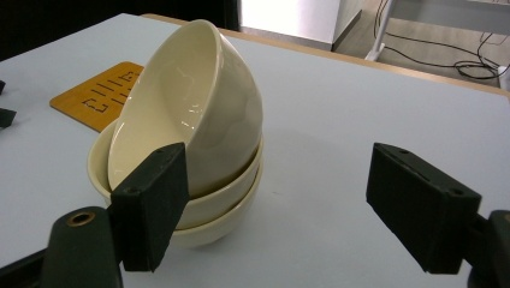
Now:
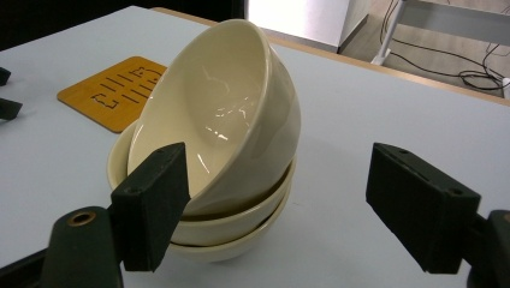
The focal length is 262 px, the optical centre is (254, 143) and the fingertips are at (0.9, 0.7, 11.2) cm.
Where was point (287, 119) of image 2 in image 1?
[245, 110]
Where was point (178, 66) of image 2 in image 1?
[153, 67]
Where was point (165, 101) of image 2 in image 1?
[144, 100]
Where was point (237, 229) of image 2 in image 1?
[205, 213]
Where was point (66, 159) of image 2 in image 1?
[59, 161]
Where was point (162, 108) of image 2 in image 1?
[142, 107]
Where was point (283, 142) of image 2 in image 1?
[242, 130]
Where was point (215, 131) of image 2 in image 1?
[192, 126]
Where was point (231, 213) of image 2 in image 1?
[196, 196]
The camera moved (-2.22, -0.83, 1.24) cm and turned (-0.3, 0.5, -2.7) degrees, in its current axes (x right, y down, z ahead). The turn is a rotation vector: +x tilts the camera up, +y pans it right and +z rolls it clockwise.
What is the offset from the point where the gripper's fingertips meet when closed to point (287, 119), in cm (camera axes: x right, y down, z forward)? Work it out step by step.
In image 1: (245, 110)
Lens distortion: small
With the camera's turn undone = (245, 110) rotated by (0.3, -0.5, 2.7) degrees = (244, 108)
Shift in x = 244 - 287 = -43 px
Pixels from centre = 244 - 254 = -10 px
Depth = (focal length * move right - pixels from centre * move ahead) / shift = (262 * (-2.22) - (-10) * 1.24) / (-43) = (-581.64 - (-12.4)) / (-43) = -569.24 / (-43) = 13.2 cm
Right of the camera = (x - centre x) * depth / focal length = (287 - 254) * 13.2 / 262 = 1.7 cm
Down from the camera = (y - centre y) * depth / focal length = (119 - 143) * 13.2 / 262 = -1.2 cm
Offset = (right, down, depth) - fingertips = (1.7, -1.2, 13.2) - (0.9, 0.7, 11.2) = (0.8, -1.9, 2.0) cm
Between the fingers? no
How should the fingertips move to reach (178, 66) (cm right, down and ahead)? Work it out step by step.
In image 1: (153, 67)
Lens distortion: small
With the camera's turn undone = (153, 67) rotated by (0.3, -0.5, 2.7) degrees = (154, 60)
Shift in x = 154 - 178 = -24 px
Pixels from centre = 154 - 254 = -100 px
Depth = (focal length * move right - pixels from centre * move ahead) / shift = (262 * (-2.22) - (-100) * 1.24) / (-24) = (-581.64 - (-124)) / (-24) = -457.64 / (-24) = 19.1 cm
Right of the camera = (x - centre x) * depth / focal length = (178 - 254) * 19.1 / 262 = -5.5 cm
Down from the camera = (y - centre y) * depth / focal length = (66 - 143) * 19.1 / 262 = -5.6 cm
Offset = (right, down, depth) - fingertips = (-5.5, -5.6, 19.1) - (0.9, 0.7, 11.2) = (-6.4, -6.3, 7.9) cm
Between the fingers? no
